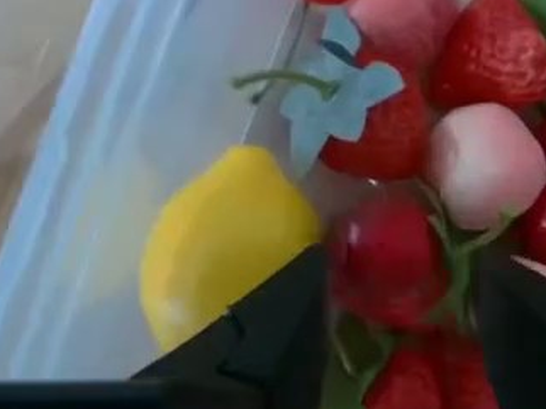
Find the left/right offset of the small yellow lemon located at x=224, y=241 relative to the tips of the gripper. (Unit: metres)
left: 0.037
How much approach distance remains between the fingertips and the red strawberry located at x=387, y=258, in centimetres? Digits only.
1.6
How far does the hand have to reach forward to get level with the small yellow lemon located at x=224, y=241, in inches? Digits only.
0.3
